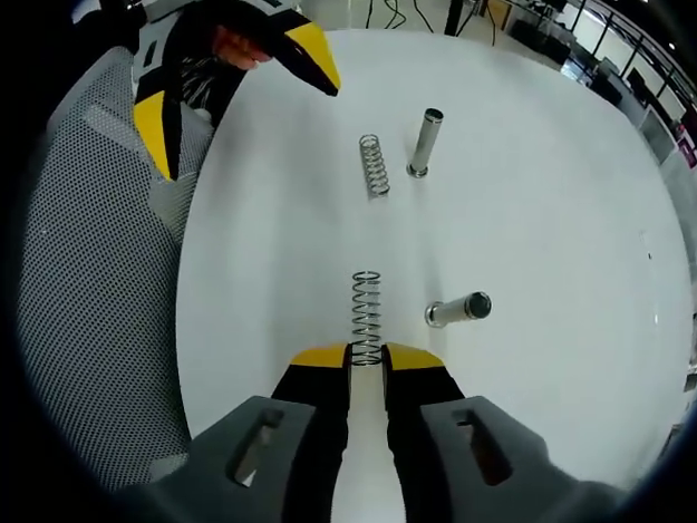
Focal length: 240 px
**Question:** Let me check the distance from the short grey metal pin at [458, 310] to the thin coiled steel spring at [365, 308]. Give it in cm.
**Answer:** 6.2 cm

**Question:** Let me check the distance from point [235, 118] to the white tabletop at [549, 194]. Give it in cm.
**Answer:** 36.7 cm

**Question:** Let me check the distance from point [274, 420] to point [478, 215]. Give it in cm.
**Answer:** 18.9 cm

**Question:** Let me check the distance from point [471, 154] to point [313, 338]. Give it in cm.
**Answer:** 21.5 cm

